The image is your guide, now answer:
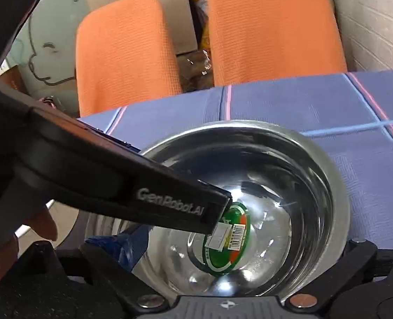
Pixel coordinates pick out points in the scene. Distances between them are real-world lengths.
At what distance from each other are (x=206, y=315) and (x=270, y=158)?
0.372 feet

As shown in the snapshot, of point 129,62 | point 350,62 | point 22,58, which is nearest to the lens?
point 129,62

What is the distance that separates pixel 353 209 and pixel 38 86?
1.811 m

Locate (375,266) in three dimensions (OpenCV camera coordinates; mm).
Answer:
(63, 39, 72)

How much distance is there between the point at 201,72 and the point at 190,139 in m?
0.860

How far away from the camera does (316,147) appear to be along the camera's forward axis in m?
0.135

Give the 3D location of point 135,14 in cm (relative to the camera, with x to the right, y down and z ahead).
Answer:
(-18.7, -41.8, 66.1)

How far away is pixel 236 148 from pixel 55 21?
1.507m

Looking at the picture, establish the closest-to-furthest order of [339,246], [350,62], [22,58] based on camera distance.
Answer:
1. [339,246]
2. [350,62]
3. [22,58]

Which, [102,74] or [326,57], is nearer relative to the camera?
[326,57]

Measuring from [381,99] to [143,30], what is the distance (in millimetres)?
644

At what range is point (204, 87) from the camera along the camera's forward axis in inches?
37.80

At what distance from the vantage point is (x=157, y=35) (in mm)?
662

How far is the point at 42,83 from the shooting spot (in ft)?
4.667

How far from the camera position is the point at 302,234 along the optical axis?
122 mm

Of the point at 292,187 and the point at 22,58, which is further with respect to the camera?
the point at 22,58

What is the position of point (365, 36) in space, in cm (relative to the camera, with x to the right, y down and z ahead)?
(54.0, -41.2, 65.6)

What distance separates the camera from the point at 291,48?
65.2 centimetres

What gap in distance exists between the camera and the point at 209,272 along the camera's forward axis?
0.430ft

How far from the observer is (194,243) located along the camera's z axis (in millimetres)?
146

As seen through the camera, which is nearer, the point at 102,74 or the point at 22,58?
the point at 102,74

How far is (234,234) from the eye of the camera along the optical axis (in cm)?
14.0

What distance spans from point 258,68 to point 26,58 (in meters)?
1.468
